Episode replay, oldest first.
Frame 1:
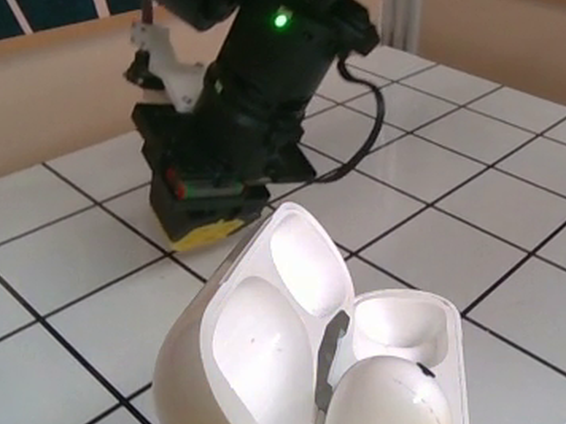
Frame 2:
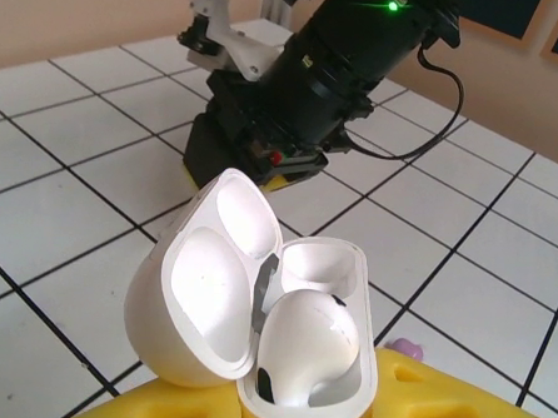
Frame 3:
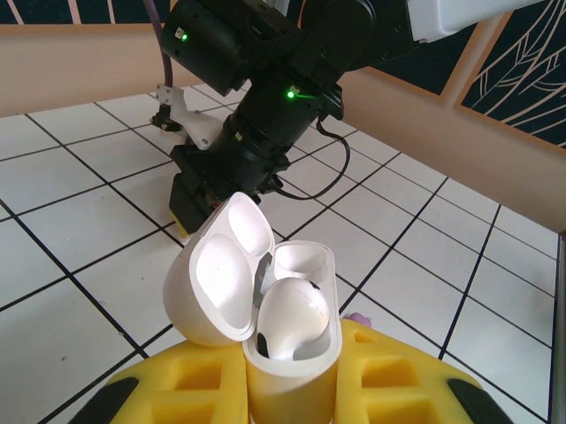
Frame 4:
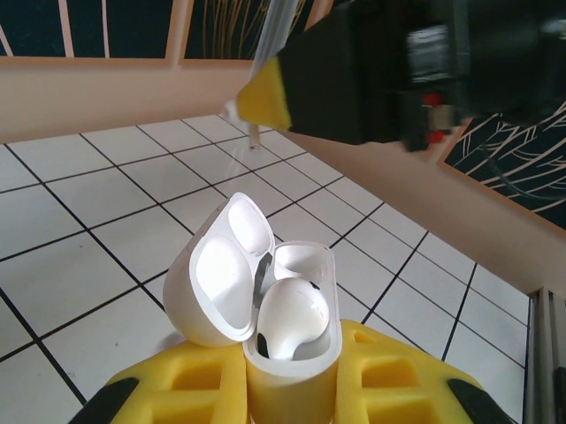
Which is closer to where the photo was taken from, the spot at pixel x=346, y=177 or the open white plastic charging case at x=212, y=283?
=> open white plastic charging case at x=212, y=283
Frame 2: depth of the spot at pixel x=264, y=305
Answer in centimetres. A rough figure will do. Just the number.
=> 9
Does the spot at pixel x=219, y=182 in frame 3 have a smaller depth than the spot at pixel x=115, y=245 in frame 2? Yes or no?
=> Yes
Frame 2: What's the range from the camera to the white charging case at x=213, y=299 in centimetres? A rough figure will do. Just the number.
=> 8
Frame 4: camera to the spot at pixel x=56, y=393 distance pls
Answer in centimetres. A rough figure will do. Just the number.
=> 27
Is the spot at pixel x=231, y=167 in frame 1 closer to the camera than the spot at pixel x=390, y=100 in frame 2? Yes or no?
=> Yes
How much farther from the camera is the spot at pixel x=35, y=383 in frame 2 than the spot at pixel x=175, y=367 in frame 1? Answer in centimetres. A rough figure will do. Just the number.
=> 22
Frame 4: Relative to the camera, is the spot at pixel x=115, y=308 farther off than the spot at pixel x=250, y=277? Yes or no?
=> Yes
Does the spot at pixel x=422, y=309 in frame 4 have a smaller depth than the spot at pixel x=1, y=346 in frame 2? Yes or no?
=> No
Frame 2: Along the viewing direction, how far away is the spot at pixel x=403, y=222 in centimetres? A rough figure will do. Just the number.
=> 48
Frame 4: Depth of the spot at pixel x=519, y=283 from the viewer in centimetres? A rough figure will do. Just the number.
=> 67
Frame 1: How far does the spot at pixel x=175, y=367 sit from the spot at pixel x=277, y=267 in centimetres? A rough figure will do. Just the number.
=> 3
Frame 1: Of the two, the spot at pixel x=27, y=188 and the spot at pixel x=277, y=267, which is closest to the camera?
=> spot at pixel x=277, y=267
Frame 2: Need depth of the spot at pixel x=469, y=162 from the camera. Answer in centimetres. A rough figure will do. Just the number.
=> 60
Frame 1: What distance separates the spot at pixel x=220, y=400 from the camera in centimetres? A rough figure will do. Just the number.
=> 6
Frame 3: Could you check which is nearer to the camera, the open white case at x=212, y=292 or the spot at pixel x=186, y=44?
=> open white case at x=212, y=292
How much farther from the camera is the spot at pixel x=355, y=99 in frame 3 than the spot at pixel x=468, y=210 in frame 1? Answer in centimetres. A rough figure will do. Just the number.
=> 24
